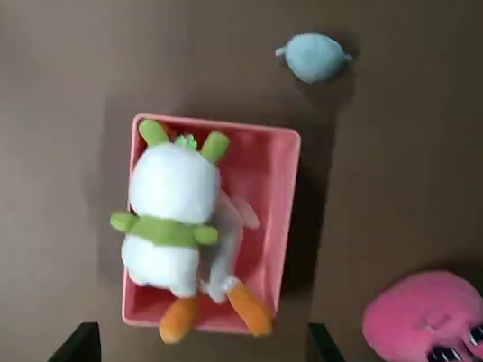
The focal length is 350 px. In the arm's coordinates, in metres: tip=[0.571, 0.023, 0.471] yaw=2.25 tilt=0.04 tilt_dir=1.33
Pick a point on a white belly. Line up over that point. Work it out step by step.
White belly: at (168, 267)
Spot straight below the gripper: (213, 206)
Error right in the image ≈ -0.063 m
Error up in the image ≈ -0.076 m
Image right, in the arm's axes = (cos(yaw), sin(yaw)) = (cos(2.25), sin(2.25)) = (-0.628, 0.778)
Image up, in the arm's axes = (-sin(yaw), cos(yaw)) = (-0.778, -0.628)
Move = error right × image right + error up × image up = -0.063 × (-0.628, 0.778) + (-0.076) × (-0.778, -0.628) = (0.099, -0.001) m
Goal = tip + move = (0.571, 0.023) + (0.099, -0.001) = (0.670, 0.022) m
Distance to move = √(0.099² + (-0.001)²) = 0.099 m
Lined up before the move (within 0.02 m)? 0.099 ≥ 0.02, so no
